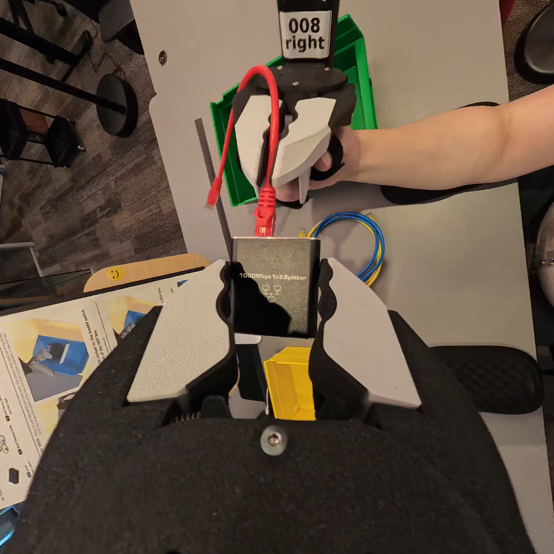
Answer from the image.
1. Along the viewing direction, how far away is the surface at (x=267, y=140)?
5.8 in
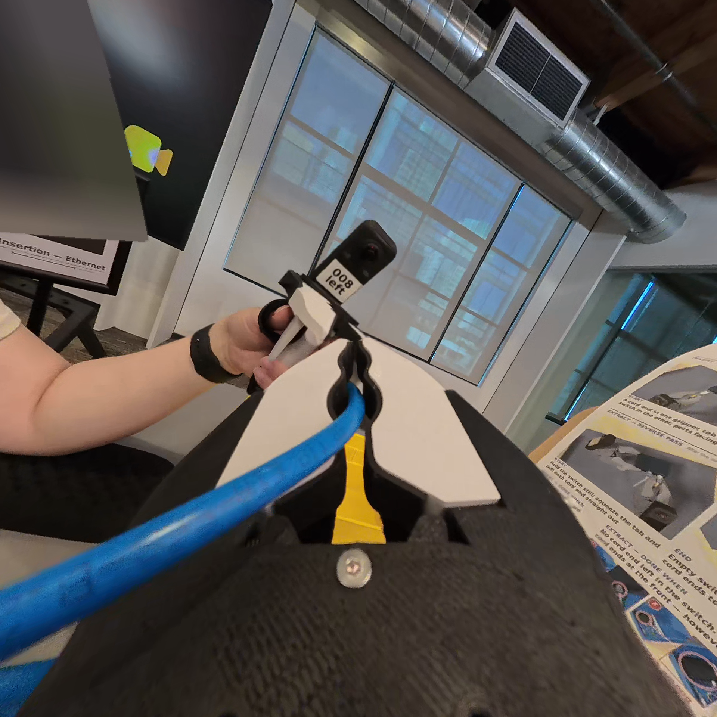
2. Along the viewing direction, how far away is the surface at (x=430, y=308)?
125.5 in
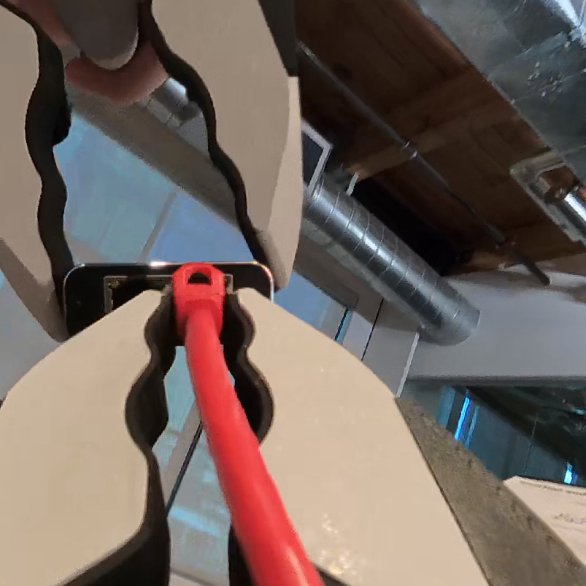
3. Along the viewing direction, how far away is the surface at (x=184, y=538)?
128.6 in
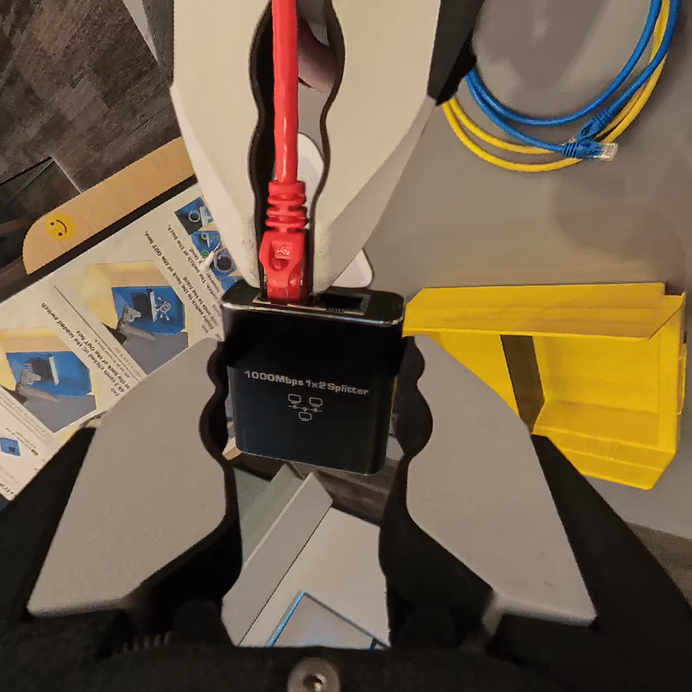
4. Along the viewing direction, how far away is the surface at (x=487, y=83)?
16.8 in
